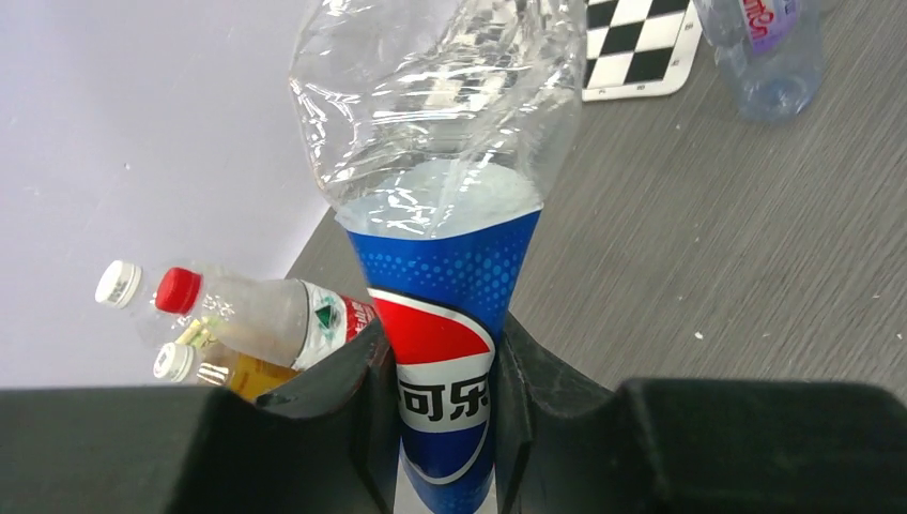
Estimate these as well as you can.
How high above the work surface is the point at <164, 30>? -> It's 26.8 centimeters up.
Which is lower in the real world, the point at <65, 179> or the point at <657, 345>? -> The point at <657, 345> is lower.
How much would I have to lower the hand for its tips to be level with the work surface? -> The tips are 22.2 centimeters up.
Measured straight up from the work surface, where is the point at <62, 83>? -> Its height is 31.5 centimeters.
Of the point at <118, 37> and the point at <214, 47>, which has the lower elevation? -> The point at <214, 47> is lower.
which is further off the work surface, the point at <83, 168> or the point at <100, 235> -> It's the point at <83, 168>.
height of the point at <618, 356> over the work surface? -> It's 0.0 centimeters up.
